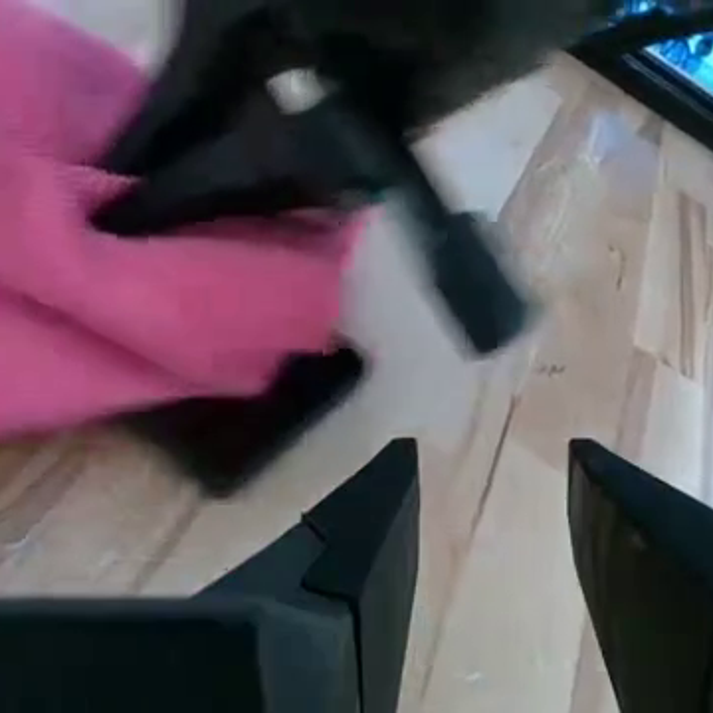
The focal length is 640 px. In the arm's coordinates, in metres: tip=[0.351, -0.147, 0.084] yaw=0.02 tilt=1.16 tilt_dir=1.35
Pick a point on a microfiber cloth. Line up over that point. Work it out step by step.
Microfiber cloth: at (0, 323)
Where the gripper would land: (323, 639)
Gap right in the picture ≈ -0.093 m
Gap up in the picture ≈ 0.044 m
Picture right, in the arm's axes = (cos(yaw), sin(yaw)) = (cos(0.02), sin(0.02)) = (1.000, 0.020)
Picture up, in the arm's axes = (-sin(yaw), cos(yaw)) = (-0.020, 1.000)
Move = gap right × picture right + gap up × picture up = -0.093 × (1.000, 0.020) + 0.044 × (-0.020, 1.000) = (-0.094, 0.042) m
New position = tip + move = (0.351, -0.147) + (-0.094, 0.042) = (0.257, -0.105) m
Length of the move = √((-0.094)² + 0.042²) = 0.103 m
Lined up before moving (within 0.02 m)? 0.103 ≥ 0.02, so no
